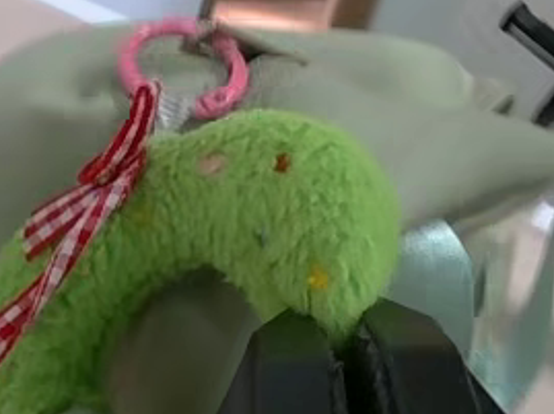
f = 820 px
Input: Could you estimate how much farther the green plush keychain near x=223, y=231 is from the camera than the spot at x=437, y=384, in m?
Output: Around 0.032 meters, I think.
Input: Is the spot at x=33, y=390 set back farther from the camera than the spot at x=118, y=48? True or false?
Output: false
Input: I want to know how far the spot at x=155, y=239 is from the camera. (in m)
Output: Roughly 0.112 meters from the viewpoint.
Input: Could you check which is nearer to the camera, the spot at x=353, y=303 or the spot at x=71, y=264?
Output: The spot at x=353, y=303 is closer to the camera.
